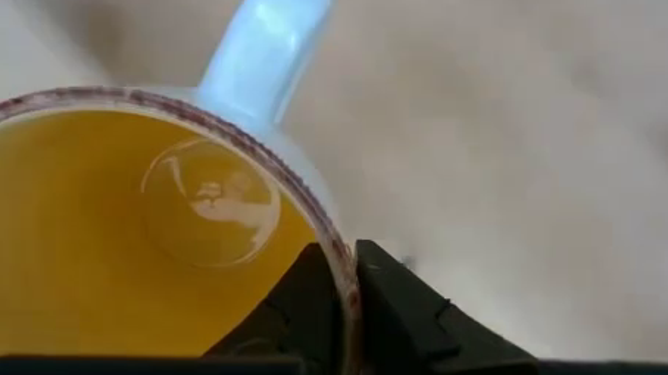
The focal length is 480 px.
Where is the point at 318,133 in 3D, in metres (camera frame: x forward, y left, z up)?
(0.355, 0.013, 0.041)

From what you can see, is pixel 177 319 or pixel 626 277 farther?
pixel 626 277

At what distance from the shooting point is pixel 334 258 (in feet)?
0.28

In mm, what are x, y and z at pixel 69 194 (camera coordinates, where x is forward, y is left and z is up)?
(123, 72, -2)

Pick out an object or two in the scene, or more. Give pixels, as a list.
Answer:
- handle [264,34]

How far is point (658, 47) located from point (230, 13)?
0.28 metres

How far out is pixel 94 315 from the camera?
0.414 feet

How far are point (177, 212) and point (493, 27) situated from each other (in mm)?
252

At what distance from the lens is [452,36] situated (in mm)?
321

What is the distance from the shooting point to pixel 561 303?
0.34 metres

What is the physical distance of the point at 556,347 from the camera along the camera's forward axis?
349 millimetres

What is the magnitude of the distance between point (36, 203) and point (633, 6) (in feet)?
1.09

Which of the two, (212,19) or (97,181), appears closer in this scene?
(97,181)

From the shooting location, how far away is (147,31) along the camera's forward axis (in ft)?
1.20

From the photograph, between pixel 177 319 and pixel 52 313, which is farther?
pixel 177 319

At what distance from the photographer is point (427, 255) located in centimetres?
35.6

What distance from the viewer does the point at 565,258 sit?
1.100 ft

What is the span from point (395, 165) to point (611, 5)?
0.16 m
